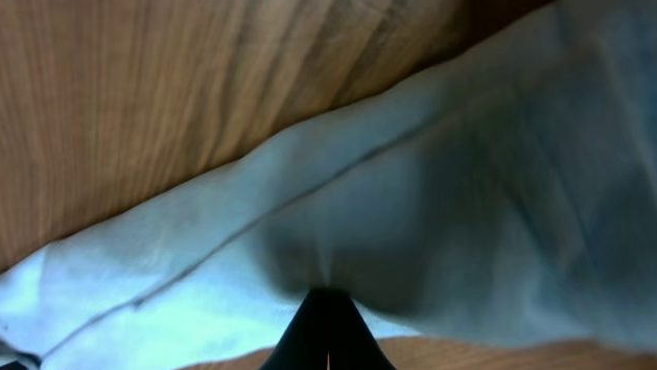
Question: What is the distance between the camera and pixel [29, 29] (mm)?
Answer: Pixel [29, 29] lies at roughly 93 millimeters from the camera.

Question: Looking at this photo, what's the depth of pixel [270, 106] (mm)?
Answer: Looking through the camera, pixel [270, 106] is about 91 millimeters away.

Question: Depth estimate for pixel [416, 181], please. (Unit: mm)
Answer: Pixel [416, 181] appears at a camera distance of 89 millimeters.

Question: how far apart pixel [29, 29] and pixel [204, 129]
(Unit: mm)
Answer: The real-world distance between pixel [29, 29] and pixel [204, 129] is approximately 54 millimeters.

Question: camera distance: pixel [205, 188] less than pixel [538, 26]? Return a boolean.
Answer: False

